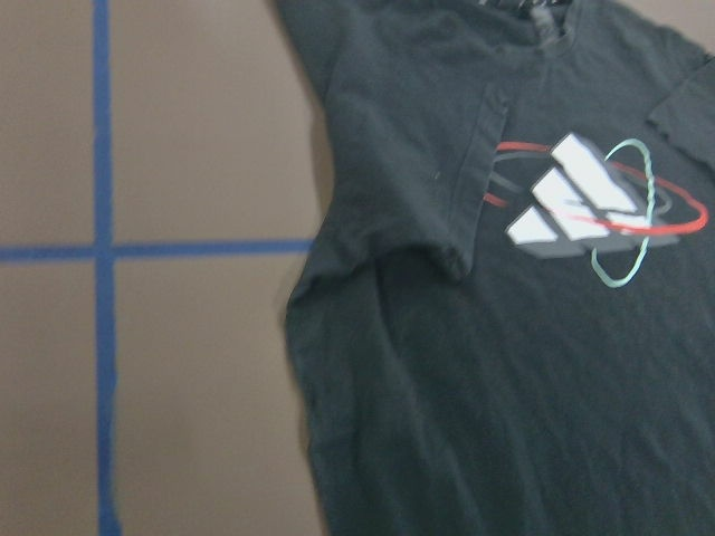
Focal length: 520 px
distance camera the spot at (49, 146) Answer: Close to 10.9 in.
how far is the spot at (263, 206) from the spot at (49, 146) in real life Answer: Just about 4.6 in.
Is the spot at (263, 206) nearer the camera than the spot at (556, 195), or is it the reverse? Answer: The spot at (263, 206) sits closer.
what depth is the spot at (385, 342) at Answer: Looks like 11.5 in.
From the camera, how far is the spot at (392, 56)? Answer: Close to 14.6 in.
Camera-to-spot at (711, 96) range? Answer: The spot at (711, 96) sits about 18.5 in away.
